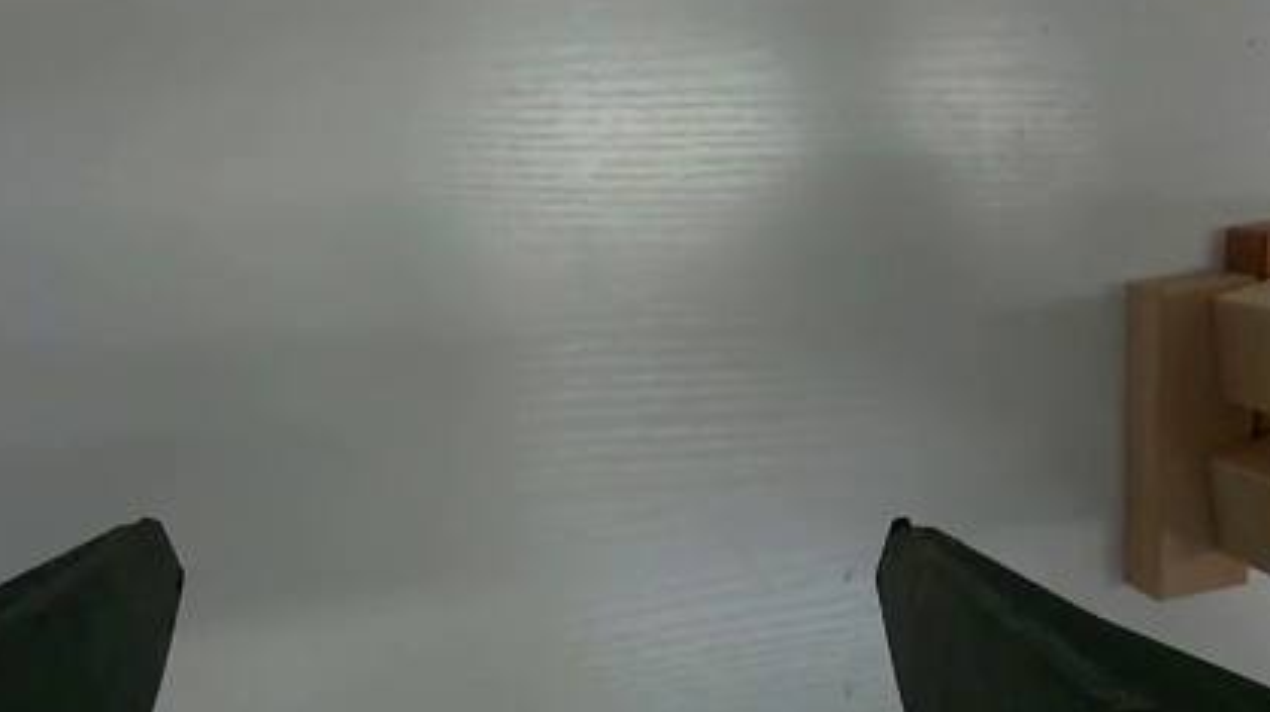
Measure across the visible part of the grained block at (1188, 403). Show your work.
Physical span ≈ 9.0 cm
Opposite edges: (1186, 595), (1190, 277)
Apparent span = √((1190 − 1186)² + (595 − 277)²) = 318 px
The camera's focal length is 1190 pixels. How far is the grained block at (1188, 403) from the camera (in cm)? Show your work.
Depth = focal length × physical span / apparent span = 1190 × 9.0 / 318 = 33.7 cm
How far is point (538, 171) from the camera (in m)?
0.29
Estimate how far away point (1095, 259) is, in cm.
32.0
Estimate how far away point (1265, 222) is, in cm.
32.7
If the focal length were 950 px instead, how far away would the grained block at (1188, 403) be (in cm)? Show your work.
Depth = focal length × physical span / apparent span = 950 × 9.0 / 318 = 26.9 cm
